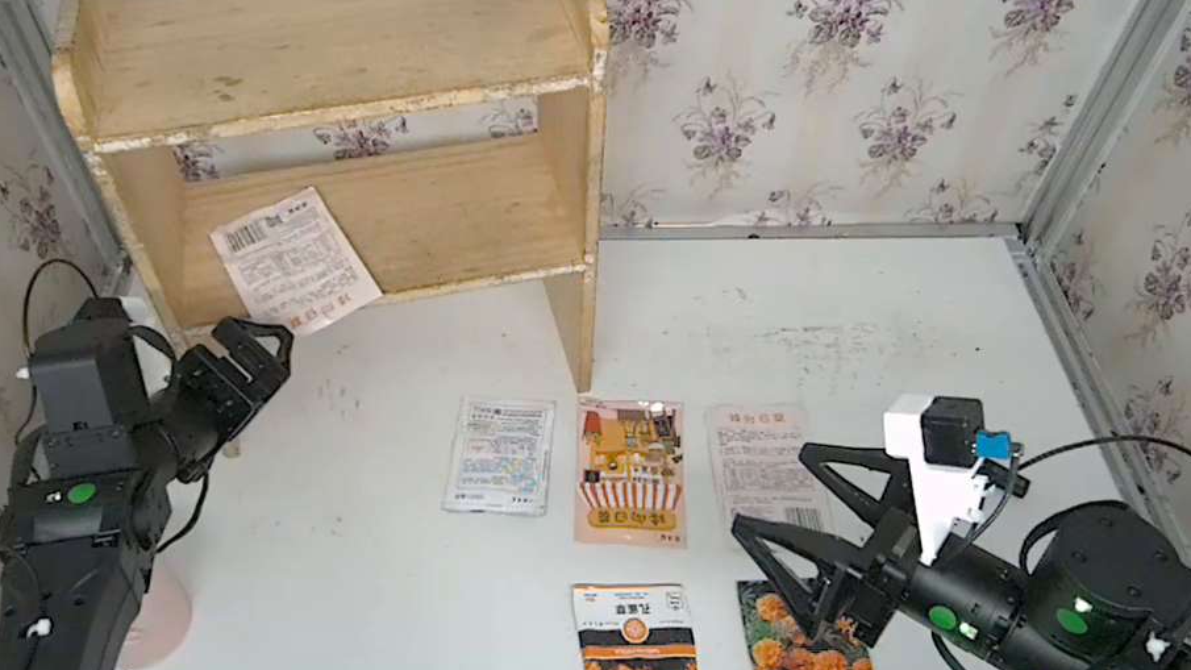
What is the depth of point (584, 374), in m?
1.055
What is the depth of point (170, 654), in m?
0.881
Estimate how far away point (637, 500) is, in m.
0.985
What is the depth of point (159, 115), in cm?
71.1
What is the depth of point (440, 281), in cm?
89.8
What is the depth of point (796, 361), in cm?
110.6
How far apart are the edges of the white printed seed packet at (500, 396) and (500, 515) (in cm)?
13.5
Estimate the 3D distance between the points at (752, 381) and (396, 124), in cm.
51.7
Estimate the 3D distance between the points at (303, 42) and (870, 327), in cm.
72.0
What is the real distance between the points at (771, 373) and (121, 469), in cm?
72.4
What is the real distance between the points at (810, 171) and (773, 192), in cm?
5.4
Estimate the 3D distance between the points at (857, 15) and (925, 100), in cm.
15.4
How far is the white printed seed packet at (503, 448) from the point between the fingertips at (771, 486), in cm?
44.3
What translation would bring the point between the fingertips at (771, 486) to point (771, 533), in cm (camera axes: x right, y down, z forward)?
-1.3, 1.9, -5.5
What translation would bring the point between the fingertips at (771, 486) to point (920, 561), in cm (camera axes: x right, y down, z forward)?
6.9, 3.1, -7.1
